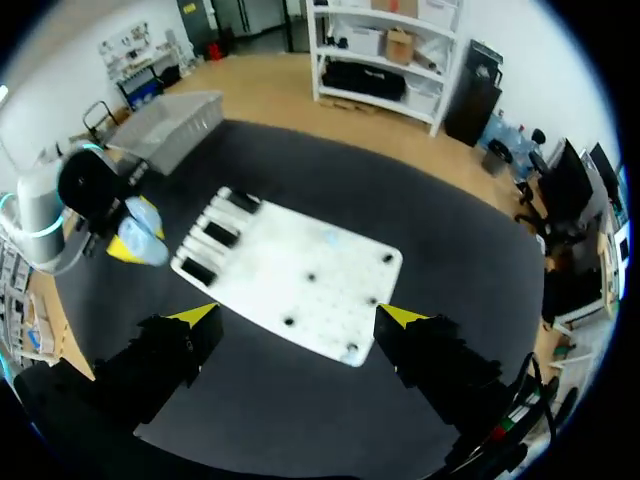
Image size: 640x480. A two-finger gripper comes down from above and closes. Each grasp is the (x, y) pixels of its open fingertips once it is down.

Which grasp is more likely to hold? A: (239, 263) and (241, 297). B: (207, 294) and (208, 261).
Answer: B

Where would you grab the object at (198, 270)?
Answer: [[196, 288], [211, 262]]

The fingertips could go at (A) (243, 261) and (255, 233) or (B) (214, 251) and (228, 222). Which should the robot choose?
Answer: B

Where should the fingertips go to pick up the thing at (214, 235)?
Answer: [[215, 250], [228, 224]]

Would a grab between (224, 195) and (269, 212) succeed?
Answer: Yes

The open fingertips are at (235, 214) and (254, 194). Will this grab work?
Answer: Yes

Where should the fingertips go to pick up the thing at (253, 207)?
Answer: [[237, 215], [252, 193]]

